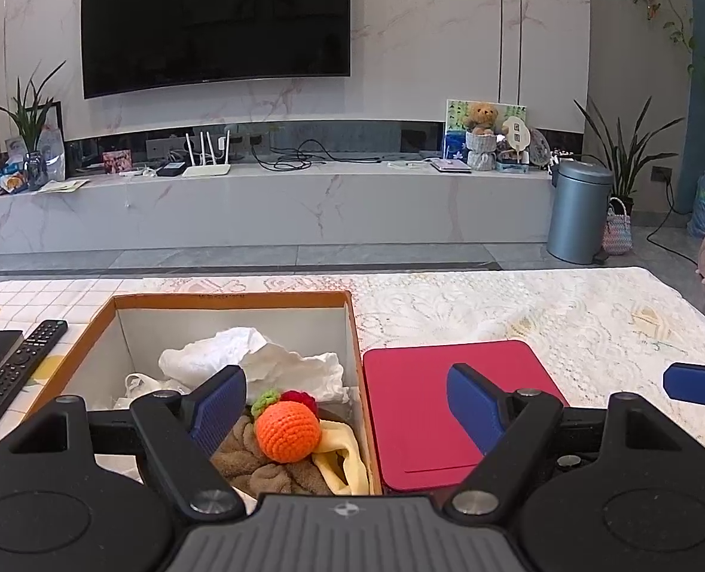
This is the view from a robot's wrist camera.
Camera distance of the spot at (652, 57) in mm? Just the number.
1713
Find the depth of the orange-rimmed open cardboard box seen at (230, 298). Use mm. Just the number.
357
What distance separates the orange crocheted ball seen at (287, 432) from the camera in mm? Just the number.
264
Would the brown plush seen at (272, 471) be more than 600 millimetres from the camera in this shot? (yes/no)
no
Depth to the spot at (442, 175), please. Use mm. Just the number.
1706
